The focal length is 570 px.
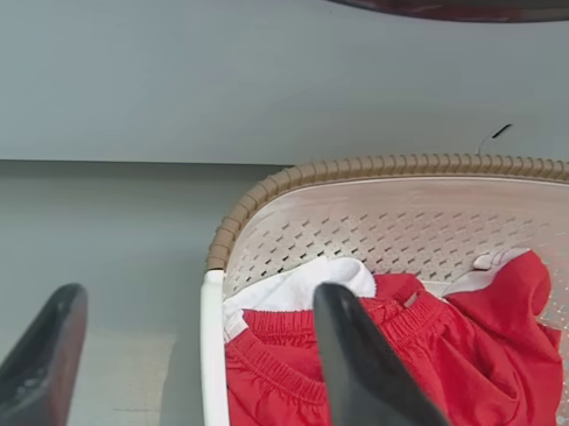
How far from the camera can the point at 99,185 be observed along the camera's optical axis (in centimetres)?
43.5

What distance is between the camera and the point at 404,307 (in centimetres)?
37.6

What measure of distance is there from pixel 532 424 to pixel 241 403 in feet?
0.634

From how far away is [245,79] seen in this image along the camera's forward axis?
34.1cm

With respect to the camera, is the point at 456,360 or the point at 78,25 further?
the point at 456,360

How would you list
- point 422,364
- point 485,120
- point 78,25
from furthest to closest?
point 485,120 → point 422,364 → point 78,25

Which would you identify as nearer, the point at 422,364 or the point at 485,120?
the point at 422,364

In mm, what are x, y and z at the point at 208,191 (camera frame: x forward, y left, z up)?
(457, 61, 17)

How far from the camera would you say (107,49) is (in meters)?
0.299

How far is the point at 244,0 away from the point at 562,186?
20.3cm

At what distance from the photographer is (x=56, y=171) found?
43.0 cm

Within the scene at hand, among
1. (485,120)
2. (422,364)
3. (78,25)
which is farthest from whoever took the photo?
(485,120)

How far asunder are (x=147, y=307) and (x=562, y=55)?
0.303 m

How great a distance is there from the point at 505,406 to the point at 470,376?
0.026 meters

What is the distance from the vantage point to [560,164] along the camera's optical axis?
13.11 inches

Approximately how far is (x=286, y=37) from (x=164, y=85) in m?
0.075

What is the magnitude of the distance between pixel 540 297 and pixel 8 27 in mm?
364

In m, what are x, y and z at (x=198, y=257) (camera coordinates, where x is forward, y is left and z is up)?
(0.427, 0.065, -0.034)

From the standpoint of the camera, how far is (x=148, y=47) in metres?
0.303

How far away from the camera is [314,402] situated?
1.069 ft

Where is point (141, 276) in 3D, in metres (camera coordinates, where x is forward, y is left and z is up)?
(0.409, 0.105, -0.047)

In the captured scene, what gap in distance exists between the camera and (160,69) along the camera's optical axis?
1.048 feet
